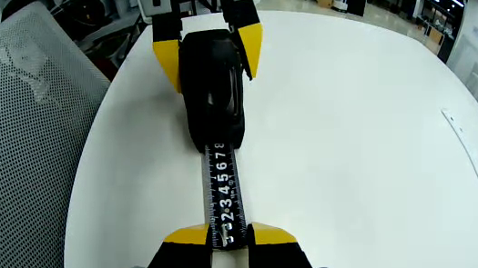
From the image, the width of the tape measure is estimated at 2.3 centimeters.
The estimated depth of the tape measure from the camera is 12.8 centimeters.
